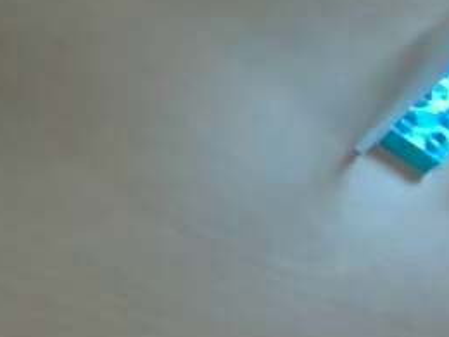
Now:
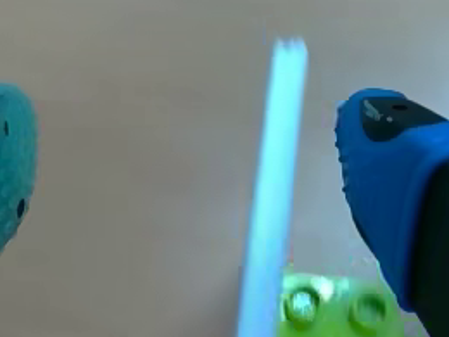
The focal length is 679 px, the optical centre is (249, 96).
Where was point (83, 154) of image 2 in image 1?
out of view
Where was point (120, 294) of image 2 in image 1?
[212, 56]
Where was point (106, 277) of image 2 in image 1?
[207, 44]
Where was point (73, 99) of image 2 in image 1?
out of view
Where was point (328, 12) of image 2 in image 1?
out of view
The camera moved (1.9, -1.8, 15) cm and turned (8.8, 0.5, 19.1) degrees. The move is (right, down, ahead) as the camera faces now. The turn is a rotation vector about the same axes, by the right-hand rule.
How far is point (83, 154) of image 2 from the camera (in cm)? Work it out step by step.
In image 1: out of view, so can't triangulate
Depth by eye ≈ 21.8 cm
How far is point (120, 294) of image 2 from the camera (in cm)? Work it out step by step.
In image 1: (212, 56)
Lens distortion: small
Without the rotation = (212, 56) rotated by (-8.8, -0.5, -19.1) degrees = (212, 174)
Disparity in y = 174 - 294 = -120 px
Pixels from centre = 174 - 96 = 78 px
Depth = (focal length × move down - pixels from centre × move ahead) / disparity = (679 × (-1.8) - 78 × 15) / (-120) = (-1222.2 - 1170) / (-120) = -2392.2 / (-120) = 19.9 cm
